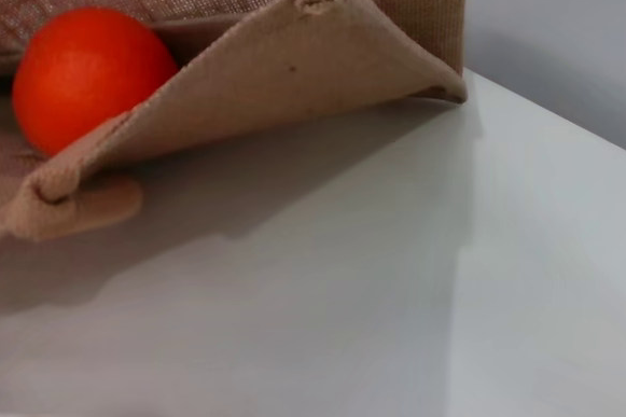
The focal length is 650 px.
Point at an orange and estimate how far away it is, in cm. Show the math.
Pixel: (93, 64)
Endpoints: (14, 110), (149, 30)
Span in the image = √((149 - 14)² + (110 - 30)²) = 157 px
Physical span ≈ 7.2 cm
Depth = focal length × physical span / span in the image = 650 × 7.2 / 157 = 29.8 cm
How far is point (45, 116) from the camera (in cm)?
29.4
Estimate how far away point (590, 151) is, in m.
0.317
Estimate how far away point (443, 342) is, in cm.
25.8
